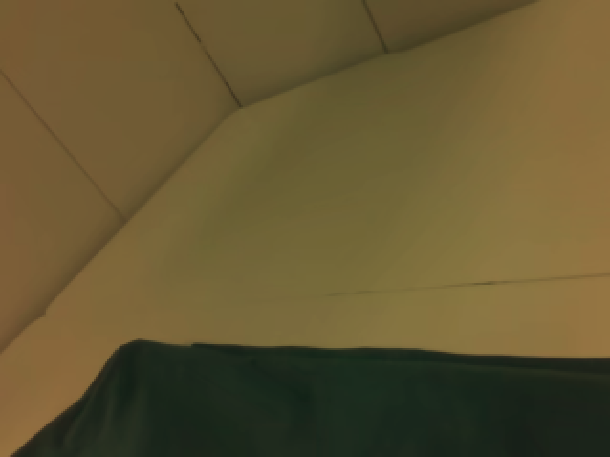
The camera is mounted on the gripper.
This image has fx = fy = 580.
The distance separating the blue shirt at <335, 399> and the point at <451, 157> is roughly 29.7 cm.
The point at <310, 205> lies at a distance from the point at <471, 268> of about 27.1 cm.
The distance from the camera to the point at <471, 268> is 44.2 cm.
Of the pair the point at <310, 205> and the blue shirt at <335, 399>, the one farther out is the point at <310, 205>.
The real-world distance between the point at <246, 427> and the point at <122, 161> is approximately 71.2 cm.
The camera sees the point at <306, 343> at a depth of 47.3 cm.
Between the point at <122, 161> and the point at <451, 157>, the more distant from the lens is the point at <122, 161>.
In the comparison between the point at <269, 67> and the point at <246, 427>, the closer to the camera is the point at <246, 427>.
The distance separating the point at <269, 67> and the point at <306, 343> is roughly 77.4 cm.
